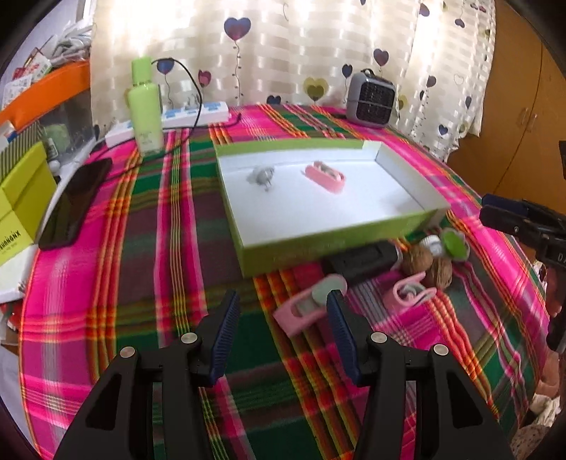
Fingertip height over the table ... 17 mm.
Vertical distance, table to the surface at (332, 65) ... 127 mm.
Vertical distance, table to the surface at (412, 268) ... 16 mm.
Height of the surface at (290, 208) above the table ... 0 mm.
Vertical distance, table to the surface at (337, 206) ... 0 mm.
